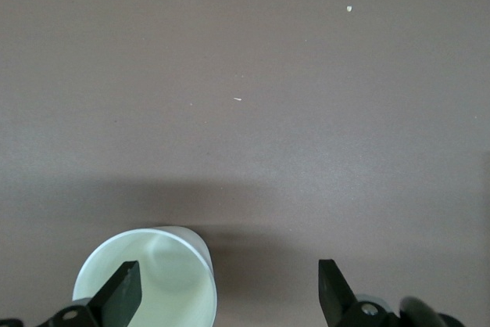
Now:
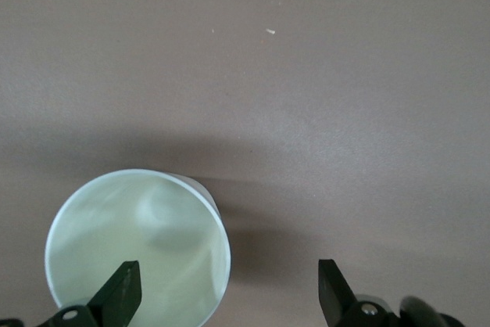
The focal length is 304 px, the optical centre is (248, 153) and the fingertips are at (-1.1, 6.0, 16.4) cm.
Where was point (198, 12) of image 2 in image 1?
[176, 91]
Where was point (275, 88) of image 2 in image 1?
[247, 143]
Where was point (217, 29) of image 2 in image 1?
[194, 102]
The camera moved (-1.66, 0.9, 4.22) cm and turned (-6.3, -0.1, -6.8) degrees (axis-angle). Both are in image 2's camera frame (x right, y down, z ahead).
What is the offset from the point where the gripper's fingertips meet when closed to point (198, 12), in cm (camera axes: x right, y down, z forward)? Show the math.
In image 1: (176, 91)
Lens distortion: small
Corrected for the turn = (176, 91) rotated by (6.3, 0.1, 6.8) degrees = (184, 47)
Shift in y = 47 − 12 = 35 px
Pixels from centre = 47 − 153 = -106 px
Depth = (focal length × move down − pixels from centre × move ahead) ÷ shift = (304 × 0.9 − (-106) × 4.22) ÷ 35 = (273.6 − (-447.32)) ÷ 35 = 720.92 ÷ 35 = 20.6 cm
Right of the camera = (x − centre x) × depth ÷ focal length = (198 − 248) × 20.6 ÷ 304 = -3.4 cm
Down from the camera = (y − centre y) × depth ÷ focal length = (12 − 153) × 20.6 ÷ 304 = -9.6 cm
Offset = (right, down, depth) − fingertips = (-3.4, -9.6, 20.6) − (-1.1, 6.0, 16.4) = (-2.3, -15.6, 4.2) cm
Between the fingers? no
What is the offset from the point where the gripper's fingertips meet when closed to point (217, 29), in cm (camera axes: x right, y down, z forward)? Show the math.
In image 1: (194, 102)
Lens distortion: small
Corrected for the turn = (194, 102) rotated by (6.3, 0.1, 6.8) degrees = (202, 61)
Shift in y = 61 − 29 = 32 px
Pixels from centre = 61 − 153 = -92 px
Depth = (focal length × move down − pixels from centre × move ahead) ÷ shift = (304 × 0.9 − (-92) × 4.22) ÷ 32 = (273.6 − (-388.24)) ÷ 32 = 661.84 ÷ 32 = 20.7 cm
Right of the camera = (x − centre x) × depth ÷ focal length = (217 − 248) × 20.7 ÷ 304 = -2.1 cm
Down from the camera = (y − centre y) × depth ÷ focal length = (29 − 153) × 20.7 ÷ 304 = -8.4 cm
Offset = (right, down, depth) − fingertips = (-2.1, -8.4, 20.7) − (-1.1, 6.0, 16.4) = (-1.0, -14.4, 4.3) cm
Between the fingers? no
